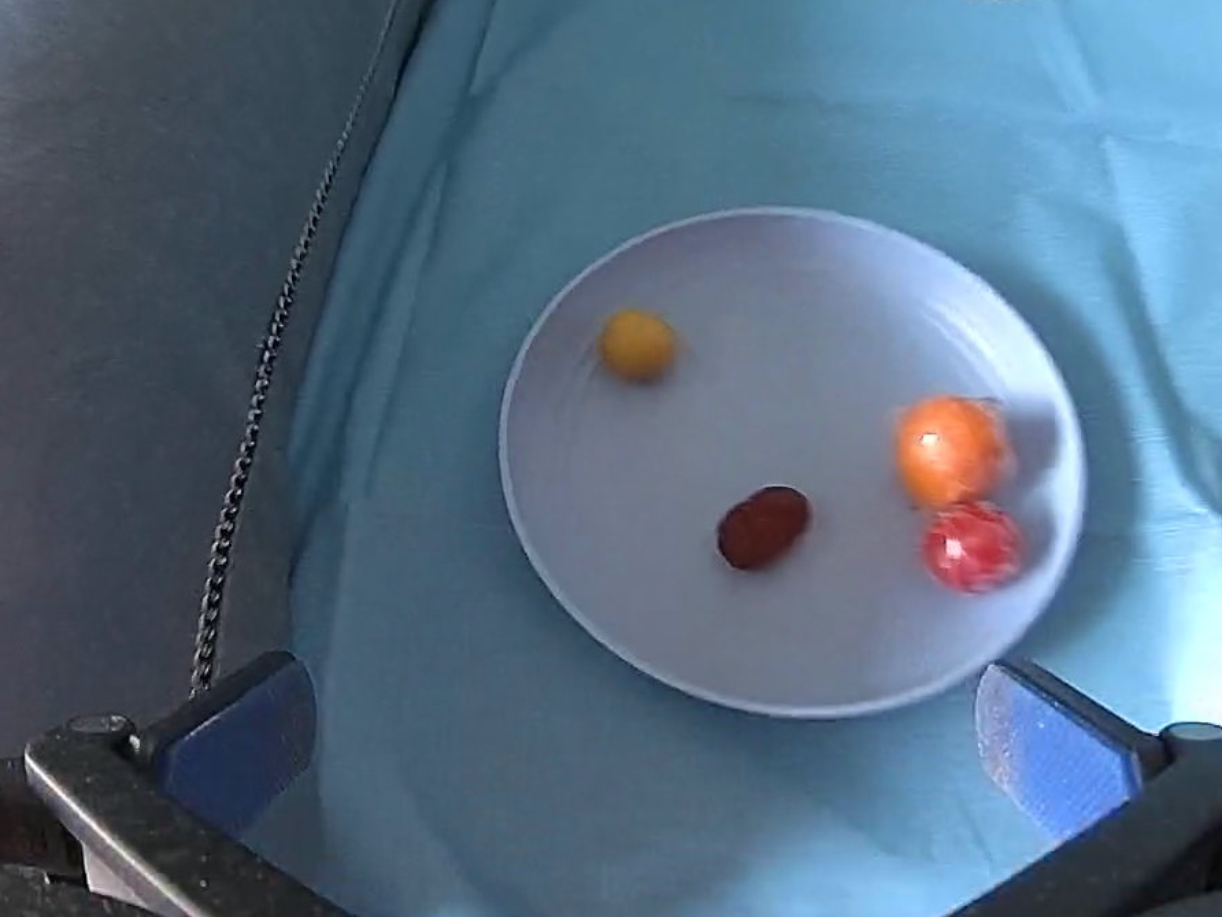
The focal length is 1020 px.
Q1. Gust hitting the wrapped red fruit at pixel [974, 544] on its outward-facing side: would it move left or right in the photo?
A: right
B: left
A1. B

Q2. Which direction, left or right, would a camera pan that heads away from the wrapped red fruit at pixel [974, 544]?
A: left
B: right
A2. A

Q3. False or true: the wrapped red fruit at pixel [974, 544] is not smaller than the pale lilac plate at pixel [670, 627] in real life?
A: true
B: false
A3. B

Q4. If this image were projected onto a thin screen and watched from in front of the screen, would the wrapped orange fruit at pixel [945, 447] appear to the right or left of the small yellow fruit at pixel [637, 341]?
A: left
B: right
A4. B

